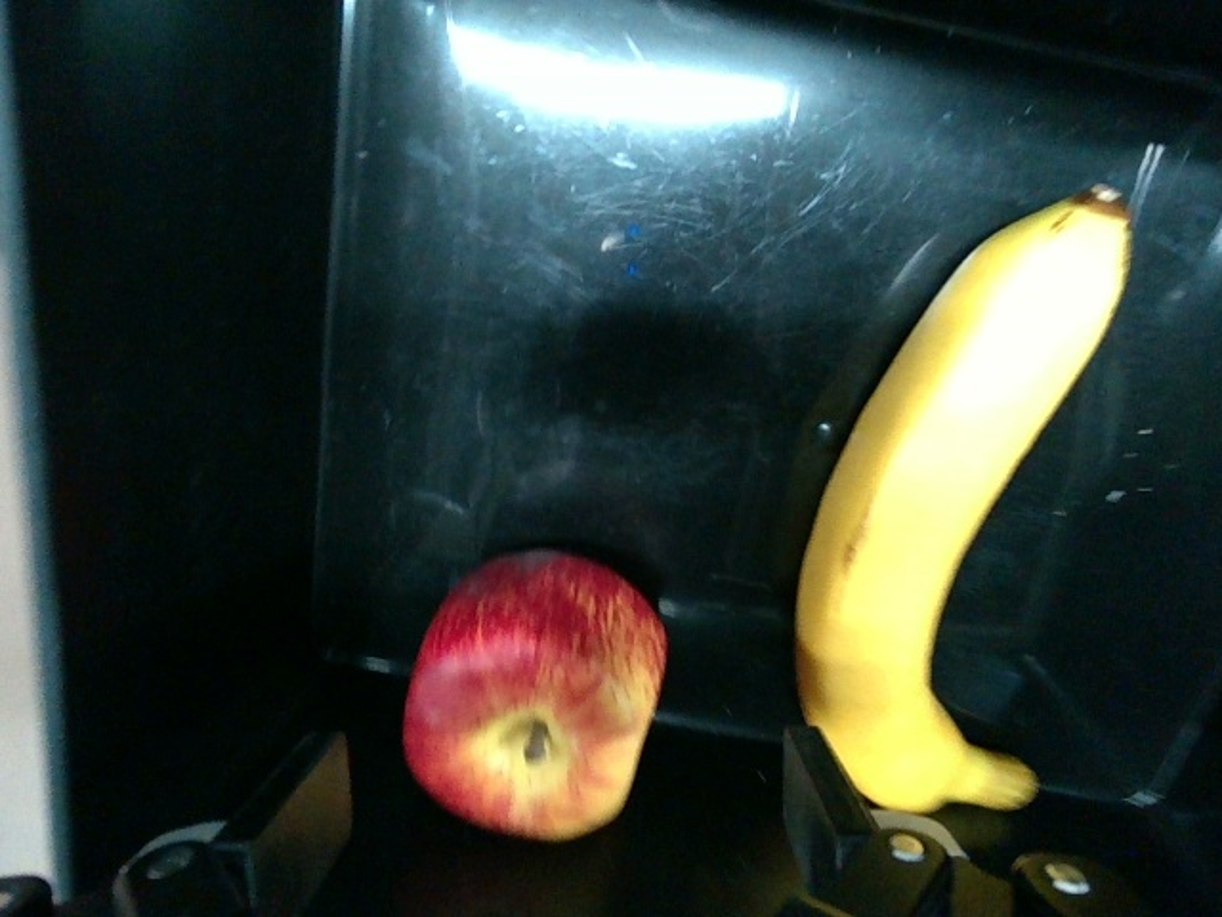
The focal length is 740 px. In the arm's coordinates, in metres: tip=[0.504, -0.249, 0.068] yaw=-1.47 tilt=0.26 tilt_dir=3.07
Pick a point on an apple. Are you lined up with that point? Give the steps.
Apple: pixel (537, 692)
Where the gripper would land: (577, 700)
Offset right in the picture ≈ -0.010 m
Offset up in the picture ≈ 0.002 m
Picture right, in the arm's axes = (cos(yaw), sin(yaw)) = (cos(-1.47), sin(-1.47)) = (0.101, -0.995)
Picture up, in the arm's axes = (-sin(yaw), cos(yaw)) = (0.995, 0.101)
Move = offset right · picture right + offset up · picture up = -0.010 · (0.101, -0.995) + 0.002 · (0.995, 0.101) = (0.001, 0.010) m
New position = tip + move = (0.504, -0.249) + (0.001, 0.010) = (0.505, -0.239) m
Length of the move = √(0.001² + 0.010²) = 0.010 m
Lined up (within 0.02 m)? 0.010 < 0.02, so yes
